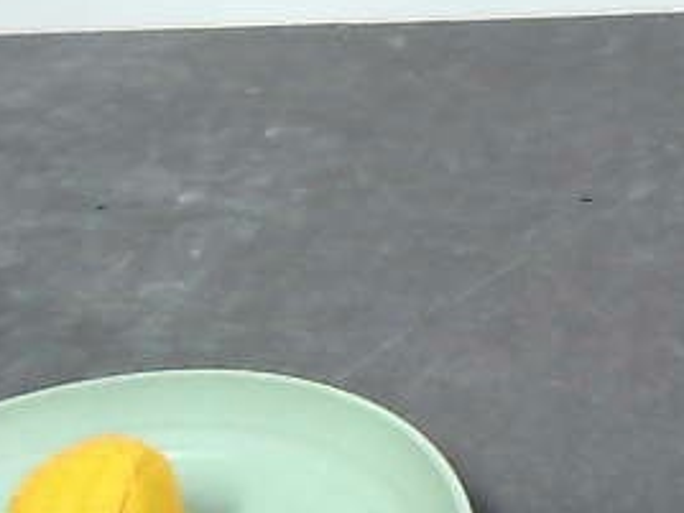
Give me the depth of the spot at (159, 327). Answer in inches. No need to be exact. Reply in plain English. Seen from the camera, the spot at (159, 327) lies at a depth of 18 inches.
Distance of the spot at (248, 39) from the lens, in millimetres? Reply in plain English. The distance between the lens and the spot at (248, 39) is 796 millimetres.
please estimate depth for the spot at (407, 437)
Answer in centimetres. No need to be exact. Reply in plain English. The camera is separated from the spot at (407, 437) by 32 centimetres.
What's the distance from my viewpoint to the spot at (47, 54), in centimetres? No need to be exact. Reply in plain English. In this image, the depth of the spot at (47, 54) is roughly 81 centimetres.
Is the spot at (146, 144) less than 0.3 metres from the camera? No
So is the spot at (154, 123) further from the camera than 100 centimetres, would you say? No
